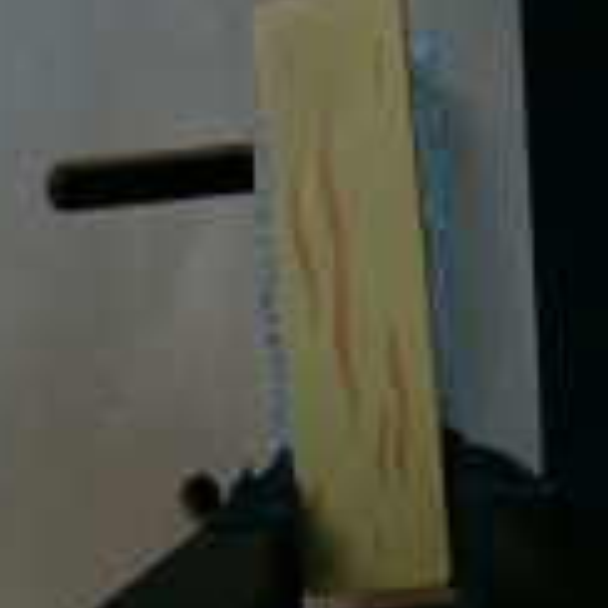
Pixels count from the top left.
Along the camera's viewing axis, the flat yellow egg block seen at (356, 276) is 124 millimetres out.
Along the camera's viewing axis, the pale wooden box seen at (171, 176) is 182 millimetres out.
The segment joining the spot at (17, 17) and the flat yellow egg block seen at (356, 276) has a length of 92 millimetres.
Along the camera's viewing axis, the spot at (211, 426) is 167 millimetres out.
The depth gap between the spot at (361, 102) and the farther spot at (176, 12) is 46 millimetres.
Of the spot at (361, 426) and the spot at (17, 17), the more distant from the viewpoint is the spot at (17, 17).
